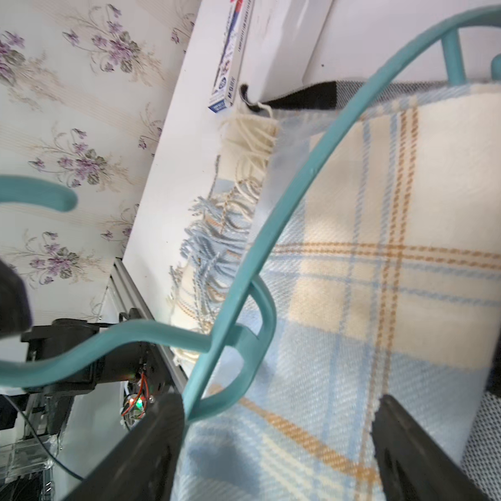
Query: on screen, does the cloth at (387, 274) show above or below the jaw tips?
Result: In the picture, the cloth at (387, 274) is above the jaw tips.
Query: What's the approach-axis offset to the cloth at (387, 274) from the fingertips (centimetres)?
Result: Estimated 5.9 centimetres.
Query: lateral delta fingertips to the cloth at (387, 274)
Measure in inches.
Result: For the cloth at (387, 274): 2.2 inches right.
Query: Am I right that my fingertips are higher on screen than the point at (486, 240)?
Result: No.
